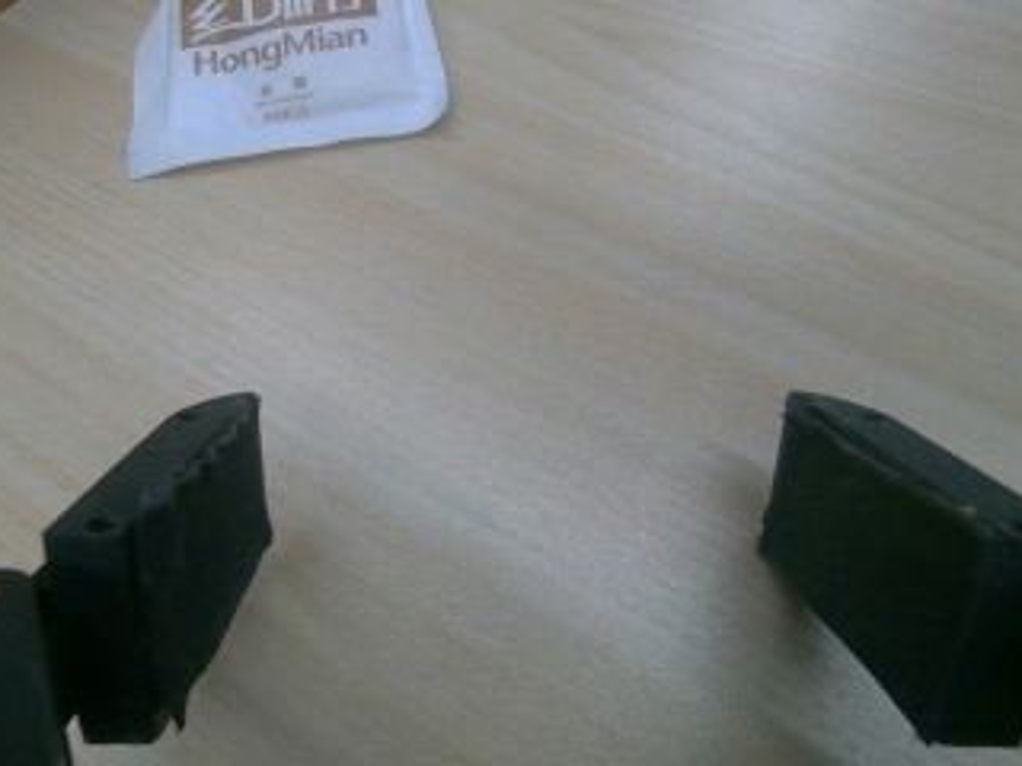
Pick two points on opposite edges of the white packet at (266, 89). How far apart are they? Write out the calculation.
Physical size ≈ 7.0 cm
Edge pixels: (135, 89), (445, 89)
Size in the image = 445 − 135 = 310 px
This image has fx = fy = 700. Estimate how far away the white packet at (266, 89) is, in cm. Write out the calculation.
Distance = focal length × physical size / size in the image = 700 × 7.0 / 310 = 15.8 cm
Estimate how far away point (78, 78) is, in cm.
15.9
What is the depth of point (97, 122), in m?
0.152
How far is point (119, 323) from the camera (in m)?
0.129
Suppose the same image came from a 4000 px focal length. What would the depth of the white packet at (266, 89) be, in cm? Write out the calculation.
Distance = focal length × physical size / size in the image = 4000 × 7.0 / 310 = 90.3 cm
